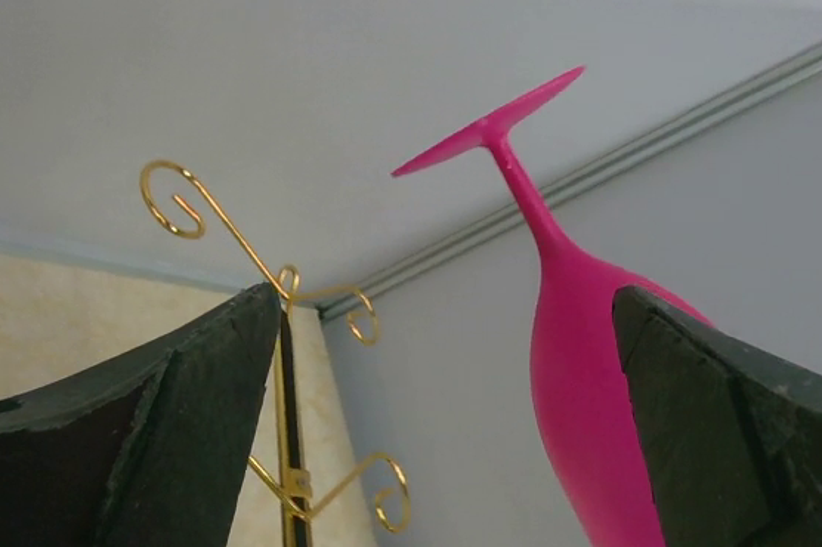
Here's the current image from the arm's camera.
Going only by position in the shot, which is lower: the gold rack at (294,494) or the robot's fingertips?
the gold rack at (294,494)
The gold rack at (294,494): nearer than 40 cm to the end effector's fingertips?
yes
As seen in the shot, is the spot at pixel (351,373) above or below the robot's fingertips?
below
